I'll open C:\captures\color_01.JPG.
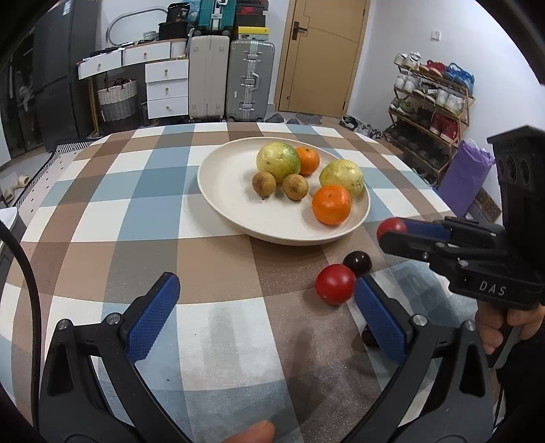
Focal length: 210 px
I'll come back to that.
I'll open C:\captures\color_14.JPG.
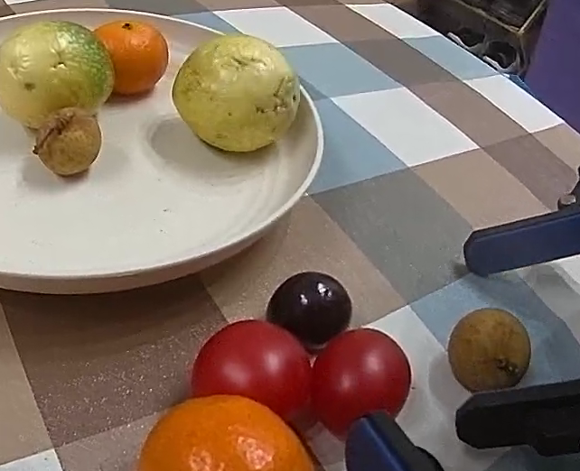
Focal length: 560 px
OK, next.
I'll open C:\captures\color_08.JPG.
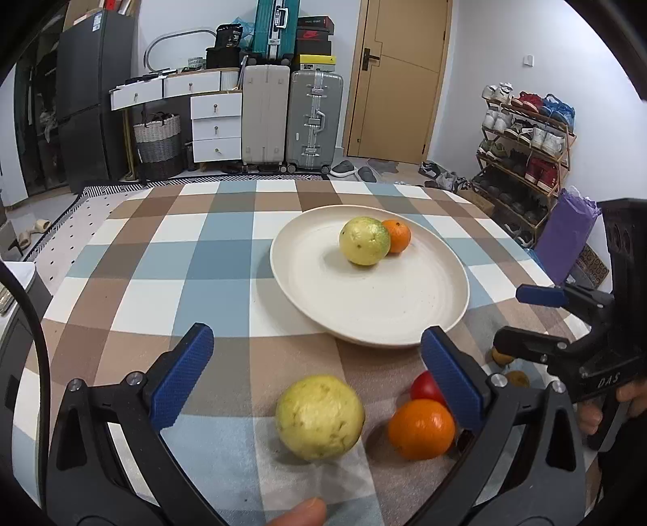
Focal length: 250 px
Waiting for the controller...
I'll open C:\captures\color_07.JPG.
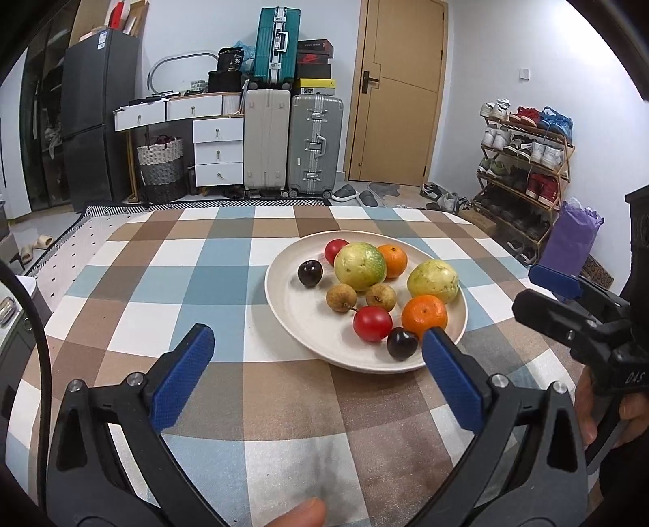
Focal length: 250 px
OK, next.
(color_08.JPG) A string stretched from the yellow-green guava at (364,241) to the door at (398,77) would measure 90.1 inches.
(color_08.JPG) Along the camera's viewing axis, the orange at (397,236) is 10.0 inches out.
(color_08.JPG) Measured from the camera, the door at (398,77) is 68.5 inches away.
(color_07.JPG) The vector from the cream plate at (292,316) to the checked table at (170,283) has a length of 5.5 inches.
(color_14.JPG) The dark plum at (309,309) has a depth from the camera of 6.4 inches.
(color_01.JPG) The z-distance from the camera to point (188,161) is 10.9 inches.
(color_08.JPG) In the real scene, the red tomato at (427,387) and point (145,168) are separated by 76.8 inches, point to point.
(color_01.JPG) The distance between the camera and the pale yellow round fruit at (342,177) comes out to 8.4 inches.
